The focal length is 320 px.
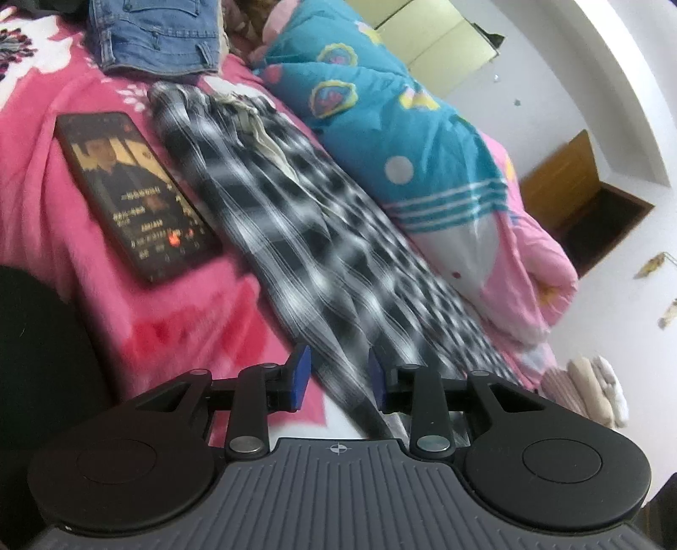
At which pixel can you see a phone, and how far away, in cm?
(135,195), 16.8 cm

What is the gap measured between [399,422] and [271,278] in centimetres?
15.2

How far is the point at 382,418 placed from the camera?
22.3 cm

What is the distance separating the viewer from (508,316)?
69.3 centimetres

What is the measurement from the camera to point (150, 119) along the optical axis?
230 mm

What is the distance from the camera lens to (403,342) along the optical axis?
322 millimetres

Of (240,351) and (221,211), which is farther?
(221,211)

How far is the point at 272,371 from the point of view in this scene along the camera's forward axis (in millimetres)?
103

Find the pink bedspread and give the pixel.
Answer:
(63, 105)

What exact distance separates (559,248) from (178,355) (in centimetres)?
94.2

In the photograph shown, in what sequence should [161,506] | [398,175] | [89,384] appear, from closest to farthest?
1. [161,506]
2. [89,384]
3. [398,175]

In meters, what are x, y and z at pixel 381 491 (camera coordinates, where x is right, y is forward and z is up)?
(0.007, 0.048, -0.039)

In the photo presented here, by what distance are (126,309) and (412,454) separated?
0.488ft

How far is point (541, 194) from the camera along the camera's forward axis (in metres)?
2.254

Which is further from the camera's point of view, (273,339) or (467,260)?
(467,260)

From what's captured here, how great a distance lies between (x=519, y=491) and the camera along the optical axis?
0.042 meters

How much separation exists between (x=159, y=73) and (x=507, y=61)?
2844mm

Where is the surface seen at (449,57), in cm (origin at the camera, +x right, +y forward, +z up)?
(77.9, 176.7, 157.8)

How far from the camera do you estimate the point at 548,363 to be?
87.4cm
